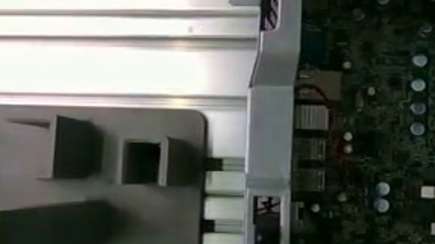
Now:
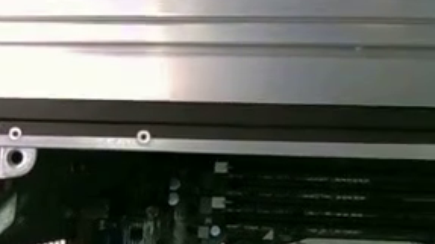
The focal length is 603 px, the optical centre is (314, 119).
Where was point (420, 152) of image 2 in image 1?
out of view
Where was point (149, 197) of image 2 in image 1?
[353, 1]
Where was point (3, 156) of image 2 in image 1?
out of view
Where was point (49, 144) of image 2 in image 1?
out of view
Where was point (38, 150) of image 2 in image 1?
out of view
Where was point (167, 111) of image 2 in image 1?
out of view
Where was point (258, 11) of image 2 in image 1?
out of view
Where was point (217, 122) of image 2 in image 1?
out of view
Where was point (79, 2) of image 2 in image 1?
out of view
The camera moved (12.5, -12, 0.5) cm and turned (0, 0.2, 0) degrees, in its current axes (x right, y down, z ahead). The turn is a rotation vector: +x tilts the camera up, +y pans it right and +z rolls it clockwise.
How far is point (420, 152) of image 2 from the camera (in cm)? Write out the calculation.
Match in image 1: out of view, so can't triangulate
Depth by eye ≈ 20.9 cm
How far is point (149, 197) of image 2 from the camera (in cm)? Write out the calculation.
Match in image 1: (353, 1)
Lens distortion: small
With the camera's turn undone = (353, 1) rotated by (0, -0.2, 0) degrees = (351, 1)
Shift in x = 351 - 149 = 202 px
Pixels from centre = 351 - 314 = 37 px
Depth = (focal length · move right - pixels from centre · move ahead) / shift = (603 · 12.5 - 37 · 0.5) / 202 = (7537.5 - 18.5) / 202 = 7519 / 202 = 37.2 cm
